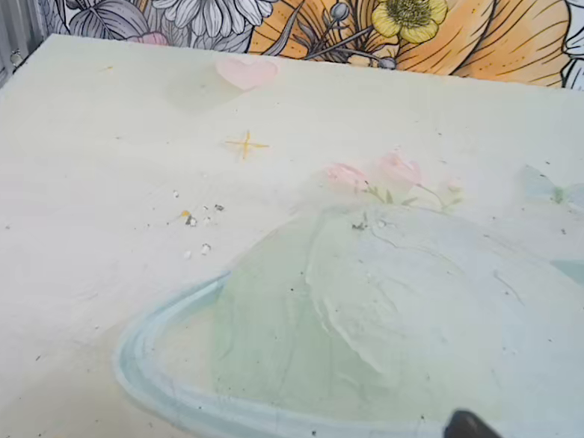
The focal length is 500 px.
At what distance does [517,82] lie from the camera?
1.533ft

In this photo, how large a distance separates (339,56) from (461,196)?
0.613 ft

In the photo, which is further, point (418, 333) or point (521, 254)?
point (521, 254)

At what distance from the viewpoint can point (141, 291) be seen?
250 mm

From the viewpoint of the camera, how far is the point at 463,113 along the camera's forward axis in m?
0.399

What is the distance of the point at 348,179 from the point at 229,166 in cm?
7.6

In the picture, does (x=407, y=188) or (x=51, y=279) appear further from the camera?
(x=407, y=188)

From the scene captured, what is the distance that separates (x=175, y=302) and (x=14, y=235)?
0.331 feet

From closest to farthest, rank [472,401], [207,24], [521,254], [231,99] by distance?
[472,401] → [521,254] → [231,99] → [207,24]

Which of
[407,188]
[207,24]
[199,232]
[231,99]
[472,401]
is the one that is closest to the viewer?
[472,401]

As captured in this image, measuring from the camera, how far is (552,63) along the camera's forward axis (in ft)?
1.492

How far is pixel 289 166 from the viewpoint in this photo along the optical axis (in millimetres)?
333

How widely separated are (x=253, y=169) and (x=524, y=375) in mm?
172

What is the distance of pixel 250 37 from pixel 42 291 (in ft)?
0.977

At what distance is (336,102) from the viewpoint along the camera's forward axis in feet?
1.287

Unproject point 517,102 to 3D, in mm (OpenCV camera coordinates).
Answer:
(168, -87, 419)

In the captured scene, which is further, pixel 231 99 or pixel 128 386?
pixel 231 99

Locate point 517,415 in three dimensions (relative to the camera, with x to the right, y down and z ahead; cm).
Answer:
(9.0, 7.4, 24.0)

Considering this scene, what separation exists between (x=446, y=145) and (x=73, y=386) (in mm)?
277

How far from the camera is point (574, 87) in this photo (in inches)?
18.45

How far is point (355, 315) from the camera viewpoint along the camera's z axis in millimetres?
261

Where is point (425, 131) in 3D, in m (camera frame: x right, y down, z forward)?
(0.090, -0.060, 0.377)

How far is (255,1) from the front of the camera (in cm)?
43.0
